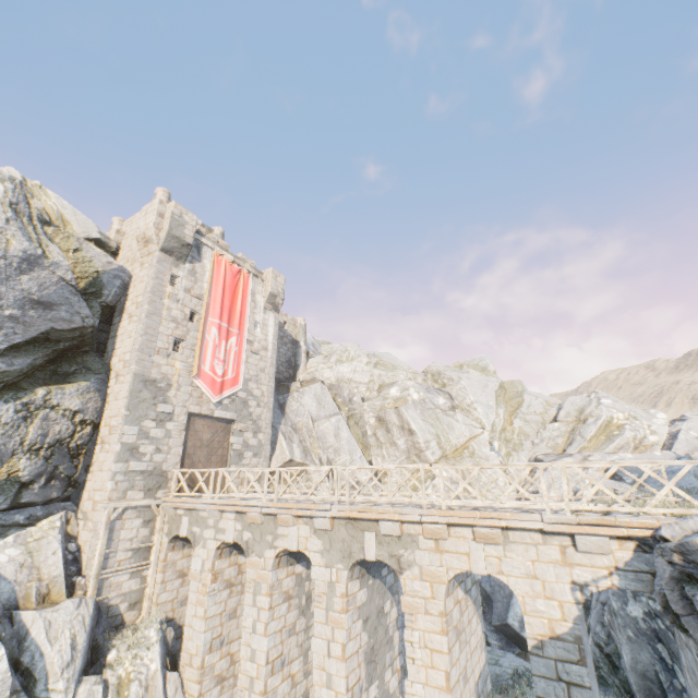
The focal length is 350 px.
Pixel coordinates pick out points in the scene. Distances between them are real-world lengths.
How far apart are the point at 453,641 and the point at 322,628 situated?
3.86 metres

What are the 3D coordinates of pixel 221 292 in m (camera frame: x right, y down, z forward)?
(-7.43, -3.29, 20.42)

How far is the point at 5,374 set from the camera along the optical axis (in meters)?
12.3

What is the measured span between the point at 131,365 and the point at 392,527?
1327 centimetres

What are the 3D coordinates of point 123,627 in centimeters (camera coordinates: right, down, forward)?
(-865, 1070, 1341)

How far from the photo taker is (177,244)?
18.4m

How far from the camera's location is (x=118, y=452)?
14.5 meters

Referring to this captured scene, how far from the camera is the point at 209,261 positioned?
20.5 metres

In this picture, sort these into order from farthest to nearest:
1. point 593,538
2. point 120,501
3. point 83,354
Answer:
point 83,354, point 120,501, point 593,538

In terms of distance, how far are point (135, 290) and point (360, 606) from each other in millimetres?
17182

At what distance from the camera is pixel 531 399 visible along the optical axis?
32.0 meters

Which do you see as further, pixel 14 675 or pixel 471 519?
pixel 14 675

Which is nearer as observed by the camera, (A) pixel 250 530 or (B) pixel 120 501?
(A) pixel 250 530

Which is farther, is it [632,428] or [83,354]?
[632,428]

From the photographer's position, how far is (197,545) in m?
14.0

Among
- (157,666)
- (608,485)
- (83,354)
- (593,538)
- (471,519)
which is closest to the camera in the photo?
(593,538)

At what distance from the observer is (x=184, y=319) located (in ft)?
60.3

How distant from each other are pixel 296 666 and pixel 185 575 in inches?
252

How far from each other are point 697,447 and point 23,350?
122 feet

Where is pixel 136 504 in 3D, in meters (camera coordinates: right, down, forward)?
(-8.87, 6.50, 14.59)

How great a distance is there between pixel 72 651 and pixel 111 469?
226 inches

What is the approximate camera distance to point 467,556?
909 cm

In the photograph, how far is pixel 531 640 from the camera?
313 inches
